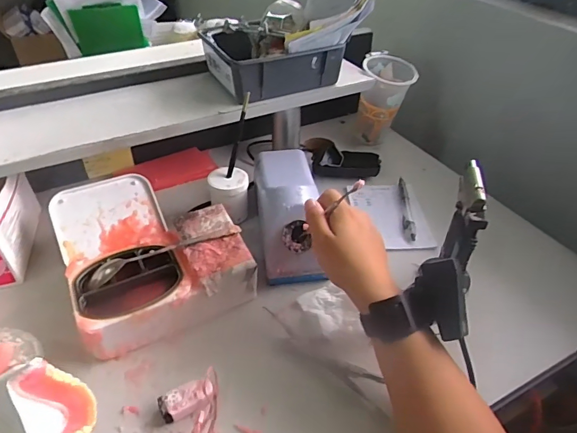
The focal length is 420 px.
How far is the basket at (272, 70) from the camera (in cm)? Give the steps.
Edge pixels: (200, 37), (344, 53)
True size across the line of sight ≈ 22.3 cm
Size in the image = √((344 - 200)² + (53 - 37)²) = 145 px
Depth = focal length × true size / size in the image = 420 × 22.3 / 145 = 64.6 cm
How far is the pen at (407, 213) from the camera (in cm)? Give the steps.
Edge pixels: (402, 178), (410, 241)
True size across the line of sight ≈ 9.5 cm
Size in the image = √((410 - 402)² + (241 - 178)²) = 64 px
Depth = focal length × true size / size in the image = 420 × 9.5 / 64 = 62.3 cm
